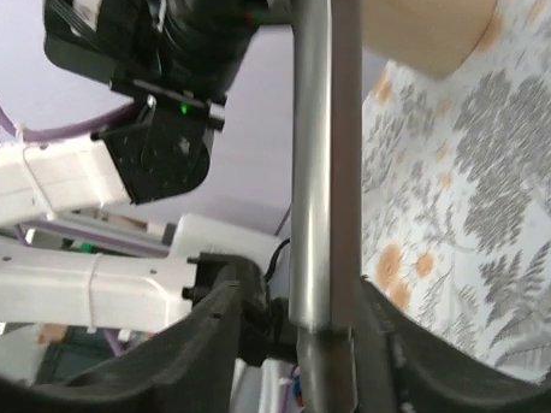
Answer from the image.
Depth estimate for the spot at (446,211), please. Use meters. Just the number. 0.345
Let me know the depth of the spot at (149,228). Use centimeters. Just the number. 77.7
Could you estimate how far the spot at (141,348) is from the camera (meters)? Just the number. 0.091
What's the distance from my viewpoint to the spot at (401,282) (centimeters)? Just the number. 37.6
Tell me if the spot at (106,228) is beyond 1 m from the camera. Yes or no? No
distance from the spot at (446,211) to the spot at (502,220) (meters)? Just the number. 0.063
